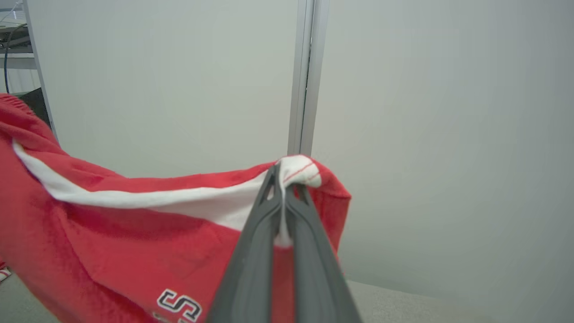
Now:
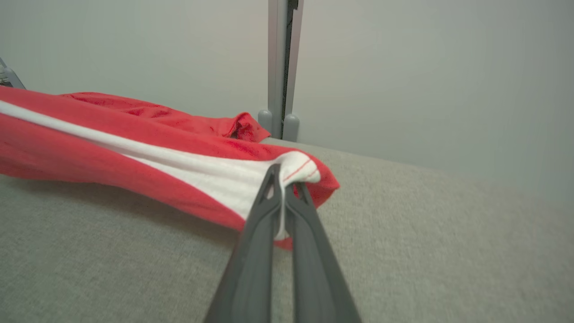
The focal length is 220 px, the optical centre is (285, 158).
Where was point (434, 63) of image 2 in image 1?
[400, 202]
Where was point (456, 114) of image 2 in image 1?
[424, 235]
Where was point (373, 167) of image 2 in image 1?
[362, 292]
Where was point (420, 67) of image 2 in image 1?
[391, 205]
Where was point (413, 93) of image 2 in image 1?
[390, 221]
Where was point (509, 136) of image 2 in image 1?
[469, 251]
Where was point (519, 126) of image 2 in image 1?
[473, 244]
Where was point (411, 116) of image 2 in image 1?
[392, 236]
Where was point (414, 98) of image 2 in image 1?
[391, 224]
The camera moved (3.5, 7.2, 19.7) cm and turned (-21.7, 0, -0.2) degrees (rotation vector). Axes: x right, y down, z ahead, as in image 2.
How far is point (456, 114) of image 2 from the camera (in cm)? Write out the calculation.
Same point in image 1: (424, 235)
Lens distortion: small
Without the rotation = (424, 235) rotated by (21.7, 0, 0.2) degrees = (416, 149)
Shift in x = 416 - 456 = -40 px
Pixels from centre = 416 - 285 = 131 px
Depth = (focal length * move right - pixels from centre * move ahead) / shift = (220 * 3.5 - 131 * 19.7) / (-40) = (770 - 2580.7) / (-40) = -1810.7 / (-40) = 45.3 cm
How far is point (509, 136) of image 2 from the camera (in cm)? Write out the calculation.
Same point in image 1: (469, 251)
Lens distortion: too large to triangulate
Depth by eye ≈ 44.5 cm
